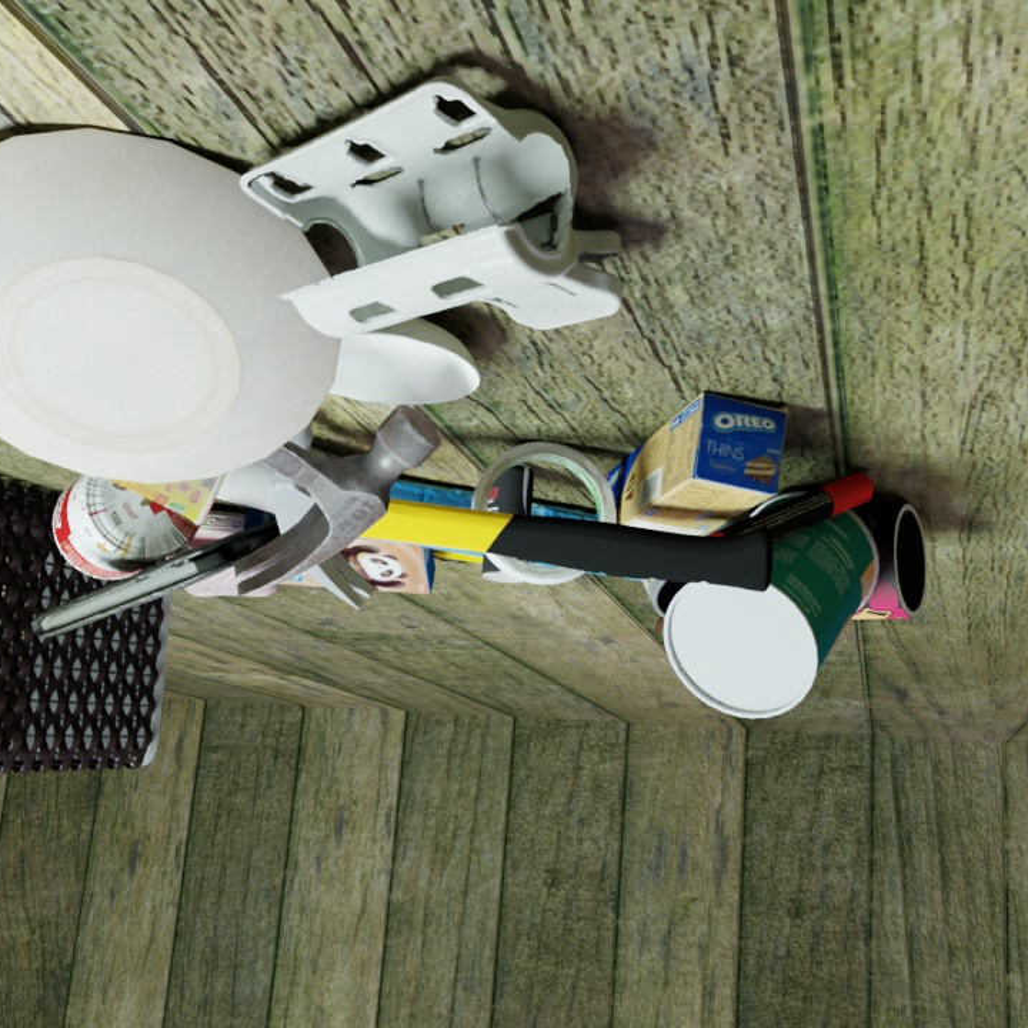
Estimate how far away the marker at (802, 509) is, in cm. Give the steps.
Opposite edges: (711, 535), (867, 475)
True size across the line of sight ~ 10.7 cm
Size in pixels = sqrt((867 - 711)**2 + (535 - 475)**2) = 167 px
Focal length ~ 1310 px
Depth = focal length * true size / size in pixels = 1310 * 10.7 / 167 = 83.9 cm
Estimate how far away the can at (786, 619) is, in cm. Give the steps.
Opposite edges: (667, 660), (877, 559)
True size across the line of sight ~ 15.4 cm
Size in pixels = sqrt((877 - 667)**2 + (660 - 559)**2) = 233 px
Depth = focal length * true size / size in pixels = 1310 * 15.4 / 233 = 86.6 cm
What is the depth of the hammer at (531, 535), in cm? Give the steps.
Opposite edges: (237, 563), (771, 560)
True size across the line of sight ~ 33.1 cm
Size in pixels = sqrt((771 - 237)**2 + (563 - 560)**2) = 534 px
Depth = focal length * true size / size in pixels = 1310 * 33.1 / 534 = 81.2 cm
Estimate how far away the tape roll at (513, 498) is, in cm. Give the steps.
Opposite edges: (471, 508), (616, 508)
True size across the line of sight ~ 9.6 cm
Size in pixels = 616 - 471 = 145 px
Depth = focal length * true size / size in pixels = 1310 * 9.6 / 145 = 86.7 cm
